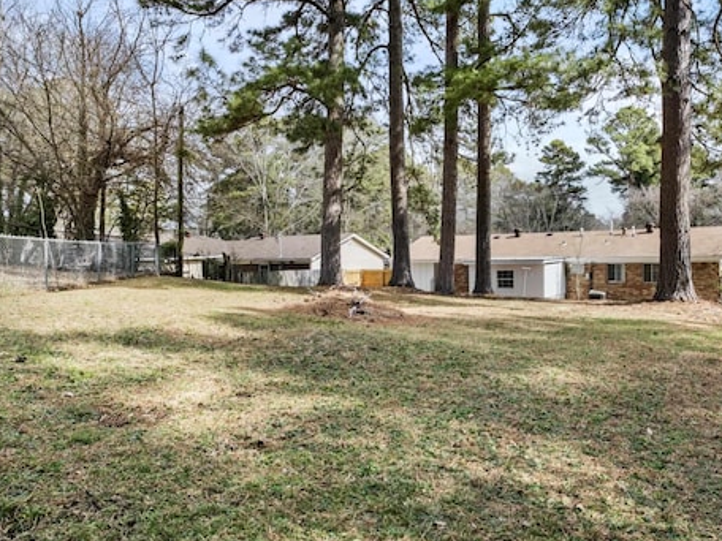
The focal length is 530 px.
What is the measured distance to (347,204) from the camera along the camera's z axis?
30.6m

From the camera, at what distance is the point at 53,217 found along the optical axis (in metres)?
16.5

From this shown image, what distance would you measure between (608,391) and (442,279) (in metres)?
9.96

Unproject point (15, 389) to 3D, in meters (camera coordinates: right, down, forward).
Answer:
(-2.44, 0.85, 4.05)

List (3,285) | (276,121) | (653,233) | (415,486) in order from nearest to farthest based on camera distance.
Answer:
(415,486) → (3,285) → (276,121) → (653,233)

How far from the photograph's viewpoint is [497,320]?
809cm

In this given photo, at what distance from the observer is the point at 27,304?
766 cm

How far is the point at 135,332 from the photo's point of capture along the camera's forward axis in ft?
19.7

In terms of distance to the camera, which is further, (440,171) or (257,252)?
(257,252)

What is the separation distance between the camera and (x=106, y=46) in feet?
46.7

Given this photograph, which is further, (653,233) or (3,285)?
(653,233)

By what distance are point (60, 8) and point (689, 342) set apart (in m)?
15.6

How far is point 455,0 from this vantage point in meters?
11.5

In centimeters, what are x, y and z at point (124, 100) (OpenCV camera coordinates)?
(-630, -458, 1502)

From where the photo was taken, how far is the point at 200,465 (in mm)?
2916

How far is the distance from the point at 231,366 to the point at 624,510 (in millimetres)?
3469

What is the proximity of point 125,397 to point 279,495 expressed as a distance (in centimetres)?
188

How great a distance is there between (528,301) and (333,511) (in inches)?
400

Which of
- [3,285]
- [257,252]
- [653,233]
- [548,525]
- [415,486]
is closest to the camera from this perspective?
[548,525]

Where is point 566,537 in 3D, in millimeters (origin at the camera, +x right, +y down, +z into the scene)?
(868, 1127, 2153)

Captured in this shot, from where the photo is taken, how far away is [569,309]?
32.0ft

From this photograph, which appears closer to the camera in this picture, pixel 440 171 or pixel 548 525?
pixel 548 525

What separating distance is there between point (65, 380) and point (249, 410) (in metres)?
1.59
